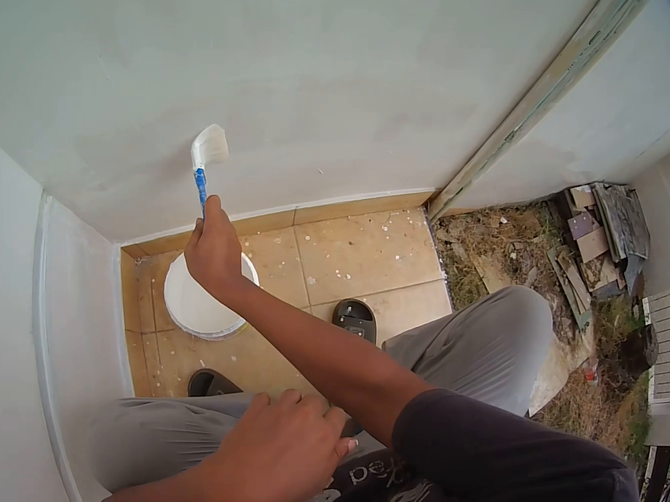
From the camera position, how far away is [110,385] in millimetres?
447

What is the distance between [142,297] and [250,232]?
337mm

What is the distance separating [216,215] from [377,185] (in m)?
0.468

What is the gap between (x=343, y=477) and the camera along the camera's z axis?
28.8 centimetres

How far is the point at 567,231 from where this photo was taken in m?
1.201

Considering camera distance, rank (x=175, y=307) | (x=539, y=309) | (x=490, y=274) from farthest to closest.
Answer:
(x=490, y=274) > (x=175, y=307) > (x=539, y=309)

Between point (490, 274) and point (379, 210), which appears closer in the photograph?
point (379, 210)

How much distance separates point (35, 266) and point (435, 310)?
2.969ft

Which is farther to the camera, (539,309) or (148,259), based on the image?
(148,259)

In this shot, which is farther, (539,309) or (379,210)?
(379,210)

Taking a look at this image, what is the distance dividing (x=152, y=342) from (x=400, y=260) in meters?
0.693

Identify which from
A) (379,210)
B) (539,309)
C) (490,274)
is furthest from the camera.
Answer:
(490,274)

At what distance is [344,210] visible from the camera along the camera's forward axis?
815mm

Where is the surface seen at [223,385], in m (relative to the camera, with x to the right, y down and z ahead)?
(-0.245, 0.302, 0.606)

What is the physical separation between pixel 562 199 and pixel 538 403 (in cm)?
106.0

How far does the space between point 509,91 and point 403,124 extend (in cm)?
23.3

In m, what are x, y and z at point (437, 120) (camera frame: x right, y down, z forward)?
(0.200, -0.247, 0.523)

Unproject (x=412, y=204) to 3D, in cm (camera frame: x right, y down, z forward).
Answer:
(23.1, -13.7, 88.1)

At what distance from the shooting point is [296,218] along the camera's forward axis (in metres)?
0.795

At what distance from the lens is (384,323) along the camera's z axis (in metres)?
0.771

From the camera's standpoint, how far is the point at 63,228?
15.38 inches

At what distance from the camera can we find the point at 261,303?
1.205ft

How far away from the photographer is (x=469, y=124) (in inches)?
21.35
